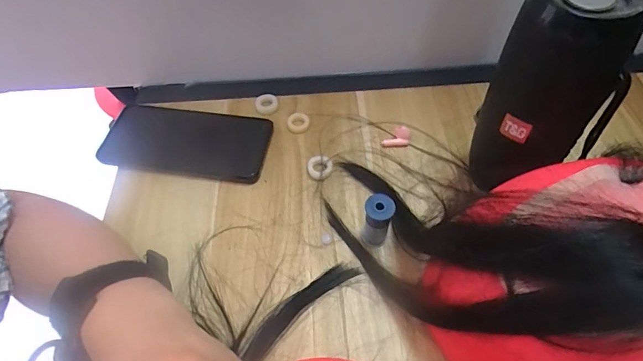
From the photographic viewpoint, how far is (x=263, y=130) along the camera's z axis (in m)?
0.402

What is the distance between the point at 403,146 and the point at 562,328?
0.222m

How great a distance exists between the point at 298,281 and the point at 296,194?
3.09 inches

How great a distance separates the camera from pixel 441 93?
433 mm

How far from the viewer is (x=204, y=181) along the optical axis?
1.229ft

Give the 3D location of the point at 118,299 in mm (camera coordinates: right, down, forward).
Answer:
(-114, 66, 224)

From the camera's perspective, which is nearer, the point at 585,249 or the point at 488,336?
the point at 585,249

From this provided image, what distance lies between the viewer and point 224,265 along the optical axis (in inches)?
12.91

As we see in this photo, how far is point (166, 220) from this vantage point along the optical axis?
0.353 meters

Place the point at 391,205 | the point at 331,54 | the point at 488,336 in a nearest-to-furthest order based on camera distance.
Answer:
the point at 488,336, the point at 391,205, the point at 331,54

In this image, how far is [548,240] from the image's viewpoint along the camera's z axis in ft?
0.681

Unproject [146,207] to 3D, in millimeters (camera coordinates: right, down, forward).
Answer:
(-158, 25, 359)

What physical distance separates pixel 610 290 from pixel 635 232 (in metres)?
0.030

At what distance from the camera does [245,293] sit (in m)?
0.314

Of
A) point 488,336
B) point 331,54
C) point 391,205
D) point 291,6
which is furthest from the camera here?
point 331,54

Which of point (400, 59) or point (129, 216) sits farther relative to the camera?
point (400, 59)

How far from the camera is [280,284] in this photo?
320 mm

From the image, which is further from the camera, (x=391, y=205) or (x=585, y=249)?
(x=391, y=205)

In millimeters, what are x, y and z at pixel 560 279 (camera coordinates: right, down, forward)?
(121, 50, 204)

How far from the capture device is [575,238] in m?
0.202

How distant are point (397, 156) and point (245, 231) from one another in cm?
16.1

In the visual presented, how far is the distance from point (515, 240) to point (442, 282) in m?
0.063

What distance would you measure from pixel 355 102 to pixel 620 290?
0.296 metres
